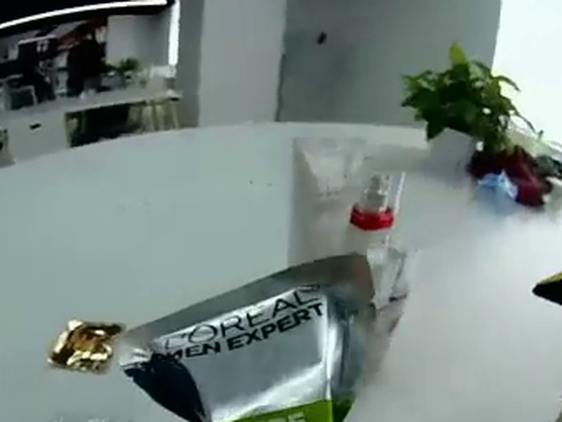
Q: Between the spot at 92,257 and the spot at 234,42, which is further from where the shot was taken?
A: the spot at 234,42
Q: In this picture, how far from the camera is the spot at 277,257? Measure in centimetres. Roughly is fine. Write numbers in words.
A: forty-four centimetres
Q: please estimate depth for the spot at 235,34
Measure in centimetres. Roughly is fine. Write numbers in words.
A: two hundred fifty-three centimetres
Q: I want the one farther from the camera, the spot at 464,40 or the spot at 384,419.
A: the spot at 464,40
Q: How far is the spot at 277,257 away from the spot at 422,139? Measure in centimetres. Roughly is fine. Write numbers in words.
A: one hundred twenty-one centimetres
